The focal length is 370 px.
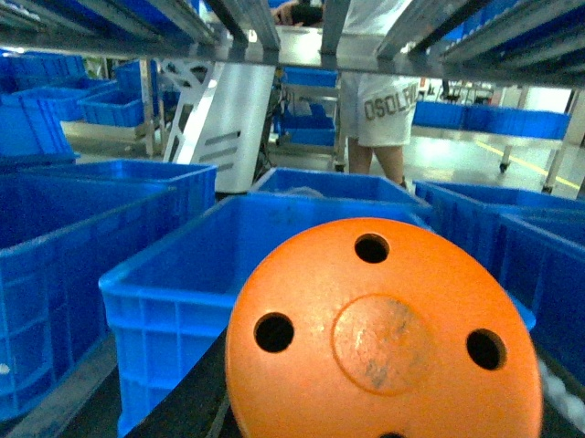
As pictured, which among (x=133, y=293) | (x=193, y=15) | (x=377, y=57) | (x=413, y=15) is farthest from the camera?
(x=377, y=57)

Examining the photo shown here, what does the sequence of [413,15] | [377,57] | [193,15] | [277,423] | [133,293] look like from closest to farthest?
[277,423] < [133,293] < [413,15] < [193,15] < [377,57]

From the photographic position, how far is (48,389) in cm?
36.8

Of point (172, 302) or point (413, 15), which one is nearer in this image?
point (172, 302)

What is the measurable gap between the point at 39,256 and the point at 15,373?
108 millimetres

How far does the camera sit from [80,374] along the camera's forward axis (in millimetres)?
379

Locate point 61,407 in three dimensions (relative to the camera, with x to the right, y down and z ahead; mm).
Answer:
(-218, 165, 335)

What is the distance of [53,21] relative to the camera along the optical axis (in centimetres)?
88.1

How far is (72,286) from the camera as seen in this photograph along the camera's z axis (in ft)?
1.302

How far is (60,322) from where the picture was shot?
0.381 metres

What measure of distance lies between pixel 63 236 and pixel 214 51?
28.61 inches

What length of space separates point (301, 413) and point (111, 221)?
476 mm

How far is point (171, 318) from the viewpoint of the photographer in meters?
0.265

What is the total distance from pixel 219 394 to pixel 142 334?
0.751ft

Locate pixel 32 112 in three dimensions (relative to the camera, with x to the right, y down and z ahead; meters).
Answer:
(-0.721, -0.313, 0.986)

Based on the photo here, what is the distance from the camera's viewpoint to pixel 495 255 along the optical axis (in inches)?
27.81

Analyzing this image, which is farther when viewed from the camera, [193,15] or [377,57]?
[377,57]

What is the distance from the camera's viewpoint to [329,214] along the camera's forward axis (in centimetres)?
66.5

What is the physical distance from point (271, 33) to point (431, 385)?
0.855 m

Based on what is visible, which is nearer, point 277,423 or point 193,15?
point 277,423

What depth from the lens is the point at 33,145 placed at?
96.8 cm

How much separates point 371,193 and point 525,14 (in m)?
0.606

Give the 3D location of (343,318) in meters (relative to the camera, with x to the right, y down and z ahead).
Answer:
(0.009, 0.018, 0.072)
